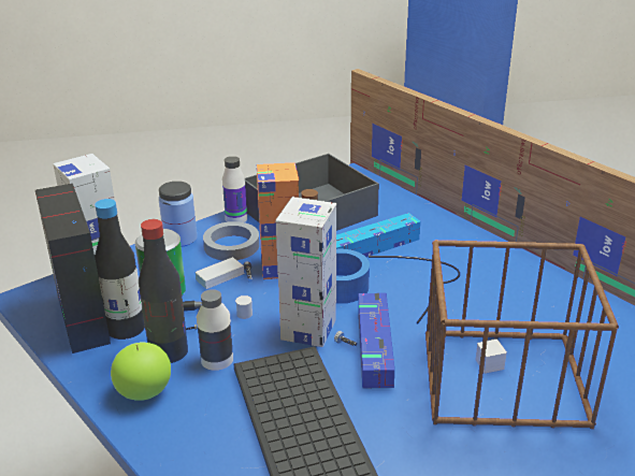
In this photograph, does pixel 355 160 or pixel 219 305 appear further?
pixel 355 160

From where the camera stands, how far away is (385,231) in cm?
147.9

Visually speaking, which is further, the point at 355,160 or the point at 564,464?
the point at 355,160

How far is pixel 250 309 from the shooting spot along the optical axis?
1.32 meters

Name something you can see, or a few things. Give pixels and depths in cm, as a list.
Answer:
- box (306, 271): 118.8 cm
- bottle (117, 275): 121.9 cm

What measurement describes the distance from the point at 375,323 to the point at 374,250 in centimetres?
26.4

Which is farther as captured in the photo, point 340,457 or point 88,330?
point 88,330

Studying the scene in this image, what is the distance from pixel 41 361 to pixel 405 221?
27.09 inches

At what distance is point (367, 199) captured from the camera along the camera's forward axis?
1.58 meters

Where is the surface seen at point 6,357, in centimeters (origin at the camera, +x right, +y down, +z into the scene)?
(-86.8, 33.4, 226.6)

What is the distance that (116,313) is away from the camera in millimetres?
1254

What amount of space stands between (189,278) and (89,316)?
23.4cm

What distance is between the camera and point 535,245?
1.17m

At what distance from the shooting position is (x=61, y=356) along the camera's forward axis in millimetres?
1248

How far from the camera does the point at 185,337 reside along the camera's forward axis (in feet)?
4.04

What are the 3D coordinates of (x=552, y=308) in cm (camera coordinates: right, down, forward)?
(40.5, 12.2, 133.4)

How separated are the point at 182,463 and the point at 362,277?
452 millimetres

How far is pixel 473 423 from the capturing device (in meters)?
1.09
